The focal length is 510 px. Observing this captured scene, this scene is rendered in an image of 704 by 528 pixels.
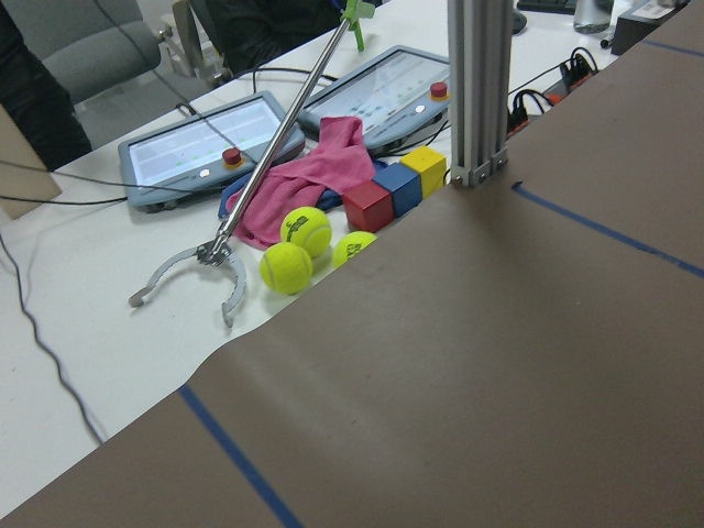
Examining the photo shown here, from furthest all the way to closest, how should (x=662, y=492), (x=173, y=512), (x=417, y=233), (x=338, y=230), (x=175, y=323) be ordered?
(x=338, y=230), (x=175, y=323), (x=417, y=233), (x=173, y=512), (x=662, y=492)

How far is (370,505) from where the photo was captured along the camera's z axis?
0.36 m

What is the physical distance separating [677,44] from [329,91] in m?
0.55

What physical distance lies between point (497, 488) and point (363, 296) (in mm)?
208

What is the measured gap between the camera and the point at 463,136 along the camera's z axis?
0.54m

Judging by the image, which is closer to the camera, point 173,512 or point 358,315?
point 173,512

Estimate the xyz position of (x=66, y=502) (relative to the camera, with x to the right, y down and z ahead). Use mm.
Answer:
(-220, 181, 392)

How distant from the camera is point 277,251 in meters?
0.63

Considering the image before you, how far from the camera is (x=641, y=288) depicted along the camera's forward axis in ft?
1.48

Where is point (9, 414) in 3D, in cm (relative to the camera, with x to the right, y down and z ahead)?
(-39.4, 16.9, 58.5)

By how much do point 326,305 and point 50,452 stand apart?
13.47 inches

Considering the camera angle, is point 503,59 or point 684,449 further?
point 503,59

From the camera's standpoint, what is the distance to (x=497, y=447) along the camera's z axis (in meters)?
0.38

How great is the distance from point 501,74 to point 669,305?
266 millimetres

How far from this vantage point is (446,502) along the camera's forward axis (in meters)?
0.35

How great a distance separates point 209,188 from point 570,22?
82.4 cm

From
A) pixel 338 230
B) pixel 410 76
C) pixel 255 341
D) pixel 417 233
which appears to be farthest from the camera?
pixel 410 76

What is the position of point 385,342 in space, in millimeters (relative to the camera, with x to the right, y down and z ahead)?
(29, 67, 453)

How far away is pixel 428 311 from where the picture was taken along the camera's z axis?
1.538 ft

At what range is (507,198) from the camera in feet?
1.84

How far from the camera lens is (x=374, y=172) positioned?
0.76 meters

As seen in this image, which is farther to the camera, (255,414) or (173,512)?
(255,414)

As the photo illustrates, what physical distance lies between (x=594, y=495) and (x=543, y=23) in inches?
40.31
